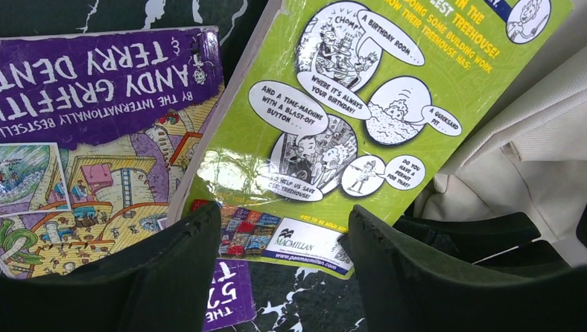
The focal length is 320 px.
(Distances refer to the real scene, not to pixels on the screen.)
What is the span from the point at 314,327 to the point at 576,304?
277 millimetres

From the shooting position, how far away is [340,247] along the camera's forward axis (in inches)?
7.96

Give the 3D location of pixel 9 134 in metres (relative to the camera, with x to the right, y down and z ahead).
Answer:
(-0.129, -0.014, 0.142)

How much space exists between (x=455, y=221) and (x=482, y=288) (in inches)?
7.94

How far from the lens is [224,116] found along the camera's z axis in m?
0.137

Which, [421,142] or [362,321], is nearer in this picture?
[421,142]

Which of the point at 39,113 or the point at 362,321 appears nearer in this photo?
the point at 39,113

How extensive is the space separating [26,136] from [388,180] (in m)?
0.184

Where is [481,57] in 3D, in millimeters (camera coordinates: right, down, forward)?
(95, -55, 164)

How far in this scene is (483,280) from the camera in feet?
0.202

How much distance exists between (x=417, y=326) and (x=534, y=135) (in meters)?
0.187

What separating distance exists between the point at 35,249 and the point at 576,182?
347 millimetres

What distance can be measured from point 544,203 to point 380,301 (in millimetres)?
211

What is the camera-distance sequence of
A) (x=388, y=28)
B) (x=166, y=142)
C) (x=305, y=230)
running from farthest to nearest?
1. (x=305, y=230)
2. (x=166, y=142)
3. (x=388, y=28)

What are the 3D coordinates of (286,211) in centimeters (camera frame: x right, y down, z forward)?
(-0.4, 2.5, 17.3)

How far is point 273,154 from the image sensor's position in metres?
0.154

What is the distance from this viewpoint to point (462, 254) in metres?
0.215

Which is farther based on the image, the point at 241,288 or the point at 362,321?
the point at 362,321

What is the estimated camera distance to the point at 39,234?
0.544 ft

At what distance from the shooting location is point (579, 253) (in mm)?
249

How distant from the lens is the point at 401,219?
0.721ft

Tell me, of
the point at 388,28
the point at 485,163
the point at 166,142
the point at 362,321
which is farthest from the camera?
the point at 362,321

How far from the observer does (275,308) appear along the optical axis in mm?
262
